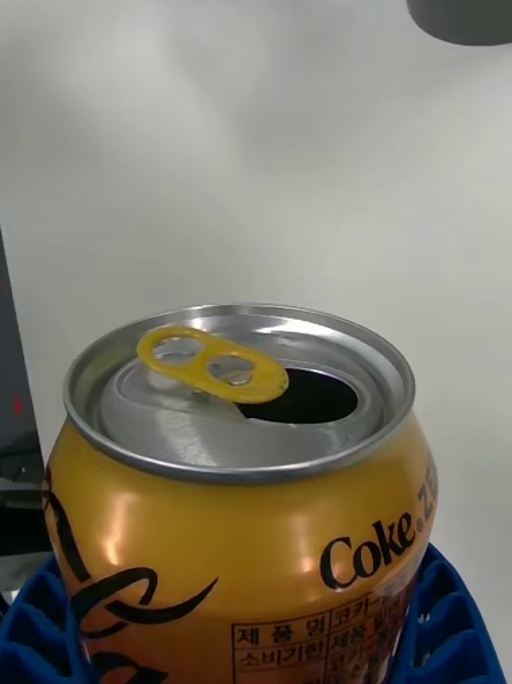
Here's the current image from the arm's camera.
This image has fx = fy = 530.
Estimate how far from the lens the spot at pixel (x=2, y=0) is. Roughly is fine. Answer: I'd estimate 0.78 m.
Estimate how far from the lens the spot at pixel (x=462, y=410) is. Roughly is fine. Answer: I'd estimate 0.34 m.
Estimate how far from the lens the spot at pixel (x=320, y=116) is. Roughly is fine. Answer: I'd estimate 0.50 m.
Estimate how far from the lens the spot at pixel (x=406, y=186) is. Roughly is fine. Answer: I'd estimate 0.44 m.
Estimate how far from the lens the spot at pixel (x=476, y=104) is. Roughly is fine. Answer: I'd estimate 0.45 m.
Estimate how far from the lens the spot at pixel (x=431, y=64) is. Roughly is fine. Answer: I'd estimate 0.49 m.
Please estimate how far the spot at pixel (x=431, y=64) lies from the spot at pixel (x=476, y=104). Roughly is fine. Answer: About 0.07 m apart.
